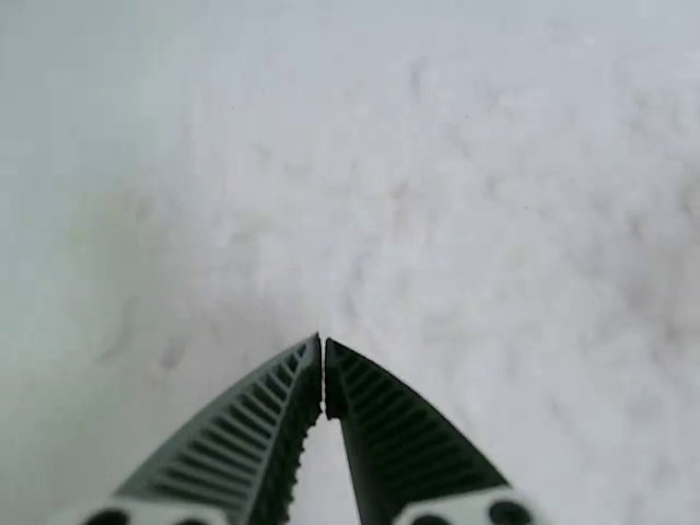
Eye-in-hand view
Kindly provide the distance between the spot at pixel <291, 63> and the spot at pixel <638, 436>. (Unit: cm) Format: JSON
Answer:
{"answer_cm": 15.8}
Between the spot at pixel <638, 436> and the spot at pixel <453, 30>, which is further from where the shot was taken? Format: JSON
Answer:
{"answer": "spot at pixel <453, 30>"}
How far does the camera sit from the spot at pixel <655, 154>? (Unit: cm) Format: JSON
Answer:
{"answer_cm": 14.9}
